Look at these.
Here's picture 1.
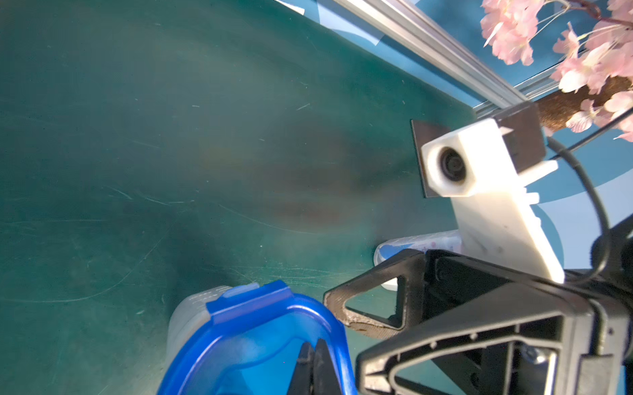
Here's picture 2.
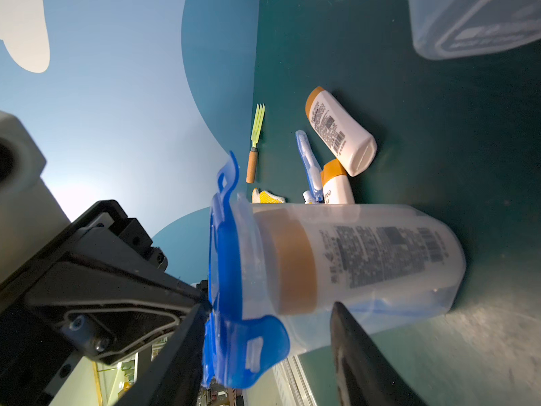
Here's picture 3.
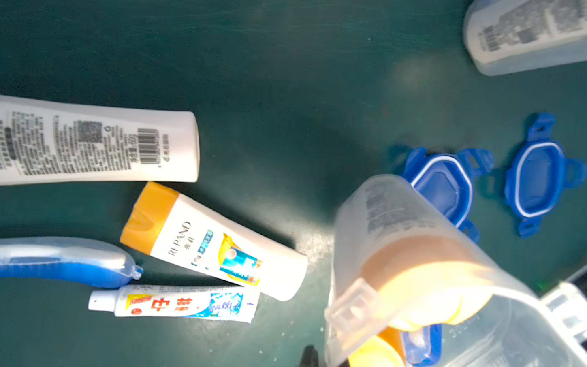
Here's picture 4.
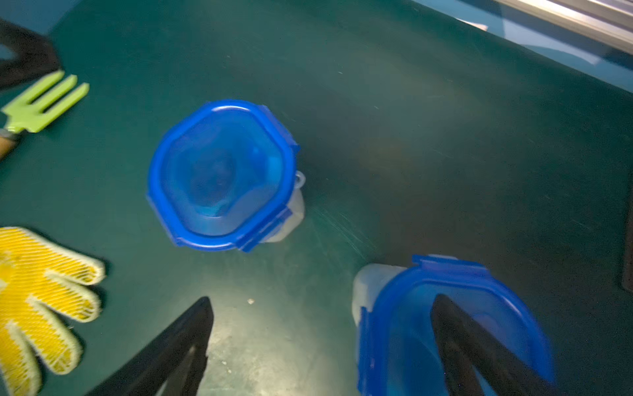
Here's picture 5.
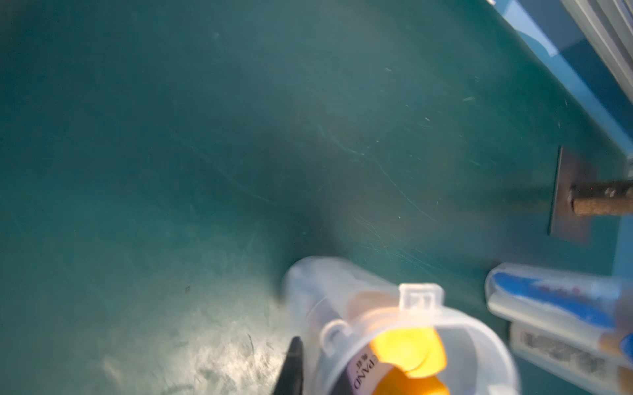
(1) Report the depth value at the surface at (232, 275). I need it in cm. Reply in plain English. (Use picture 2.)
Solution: 9.7 cm, roughly.
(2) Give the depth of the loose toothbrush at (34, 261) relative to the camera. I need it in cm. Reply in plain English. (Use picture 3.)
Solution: Close to 16.8 cm.
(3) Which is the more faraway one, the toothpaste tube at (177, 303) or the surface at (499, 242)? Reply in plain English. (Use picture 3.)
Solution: The surface at (499, 242) is farther.
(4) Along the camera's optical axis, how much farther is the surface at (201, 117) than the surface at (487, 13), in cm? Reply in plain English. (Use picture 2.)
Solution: Roughly 56.7 cm.
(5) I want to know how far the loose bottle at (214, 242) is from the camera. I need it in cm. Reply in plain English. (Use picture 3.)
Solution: About 18.2 cm from the camera.
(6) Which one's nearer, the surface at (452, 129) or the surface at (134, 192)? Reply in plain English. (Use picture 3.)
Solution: The surface at (134, 192), I think.
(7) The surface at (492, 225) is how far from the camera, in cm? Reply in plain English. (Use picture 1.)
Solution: Around 10.9 cm.
